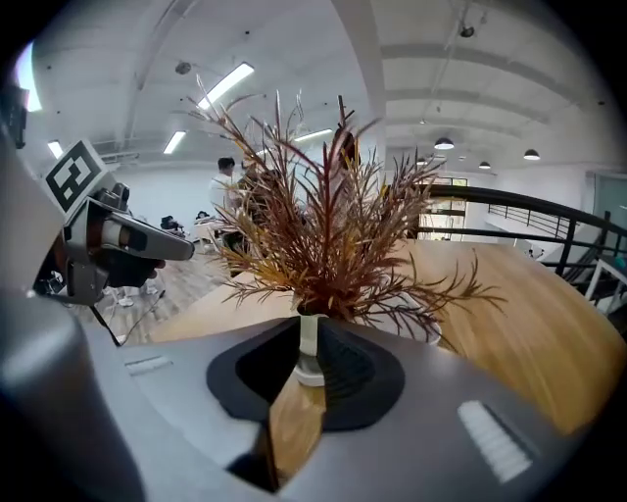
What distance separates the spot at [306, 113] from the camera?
3.254 m.
